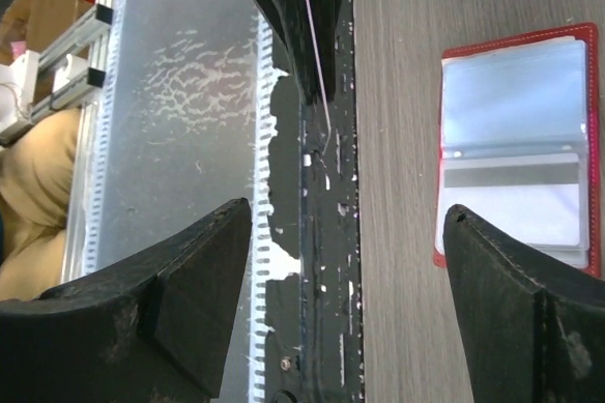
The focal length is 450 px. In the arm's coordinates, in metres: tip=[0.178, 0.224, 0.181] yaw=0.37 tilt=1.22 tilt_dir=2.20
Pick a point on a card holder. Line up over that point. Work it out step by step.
Card holder: pixel (519, 81)
Spot straight below the gripper: (504, 245)
Error right in the image ≈ 0.023 m
Error up in the image ≈ 0.104 m
Image right, in the arm's axes = (cos(yaw), sin(yaw)) = (cos(0.37), sin(0.37)) = (0.932, 0.362)
Image up, in the arm's axes = (-sin(yaw), cos(yaw)) = (-0.362, 0.932)
Move = error right × image right + error up × image up = 0.023 × (0.932, 0.362) + 0.104 × (-0.362, 0.932) = (-0.016, 0.105) m
Target = tip + move = (0.178, 0.224) + (-0.016, 0.105) = (0.162, 0.329) m
Distance to move = √((-0.016)² + 0.105²) = 0.106 m
Lined up before moving (within 0.02 m)? 0.106 ≥ 0.02, so no
